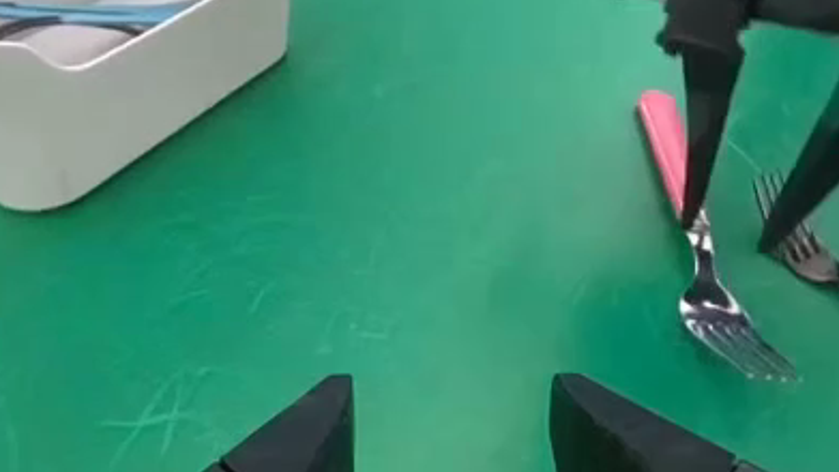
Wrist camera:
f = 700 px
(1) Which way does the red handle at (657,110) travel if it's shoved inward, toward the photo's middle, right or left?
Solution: left
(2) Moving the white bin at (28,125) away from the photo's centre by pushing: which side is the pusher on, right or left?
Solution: right
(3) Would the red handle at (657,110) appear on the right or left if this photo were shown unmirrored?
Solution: right
